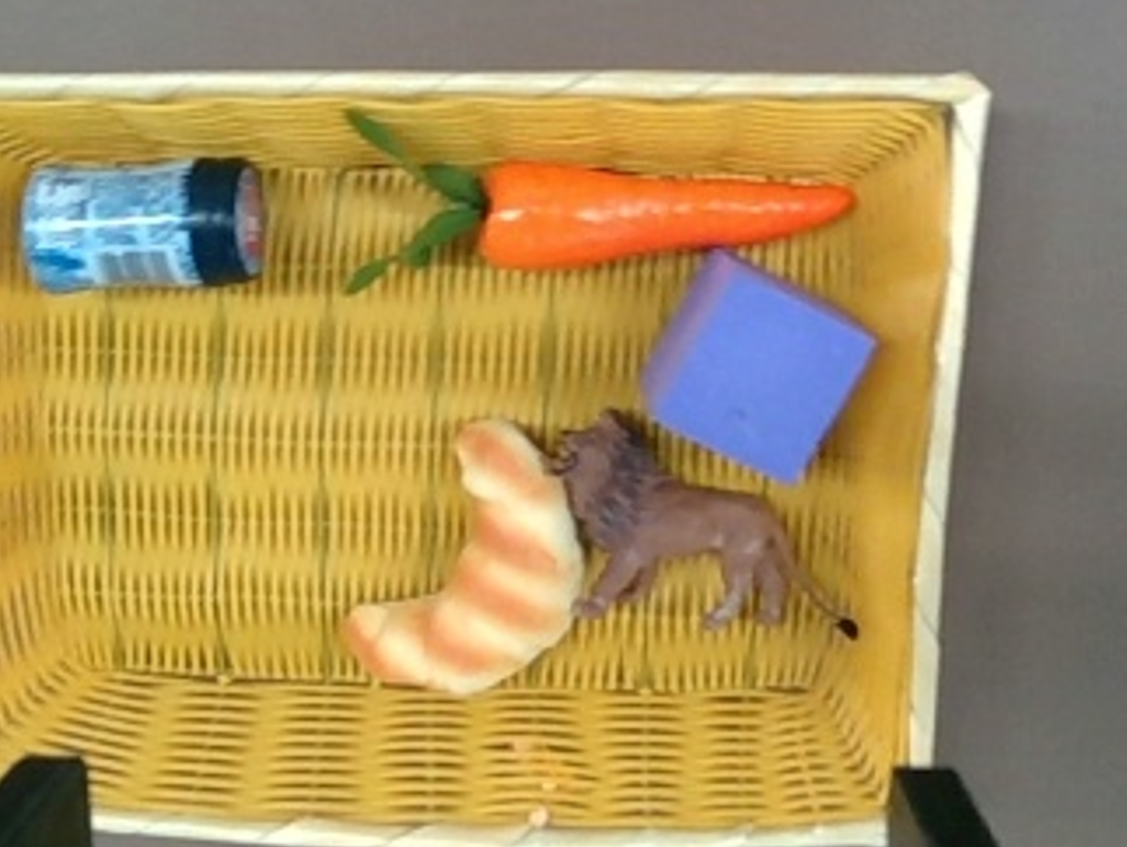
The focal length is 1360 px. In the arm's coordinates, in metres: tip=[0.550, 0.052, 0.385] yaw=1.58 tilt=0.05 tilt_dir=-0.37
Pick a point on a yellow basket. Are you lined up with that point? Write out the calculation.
Yellow basket: at (159, 488)
Going straight down, the gripper lands at: (572, 301)
Offset right in the image ≈ -0.171 m
Offset up in the image ≈ -0.075 m
Image right, in the arm's axes = (cos(yaw), sin(yaw)) = (cos(1.58), sin(1.58)) = (-0.009, 1.000)
Image up, in the arm's axes = (-sin(yaw), cos(yaw)) = (-1.000, -0.009)
Move = offset right × image right + offset up × image up = -0.171 × (-0.009, 1.000) + (-0.075) × (-1.000, -0.009) = (0.077, -0.170) m
New position = tip + move = (0.550, 0.052) + (0.077, -0.170) = (0.627, -0.118) m
Length of the move = √(0.077² + (-0.170)²) = 0.187 m
Lined up (within 0.02 m)? 0.187 ≥ 0.02, so no
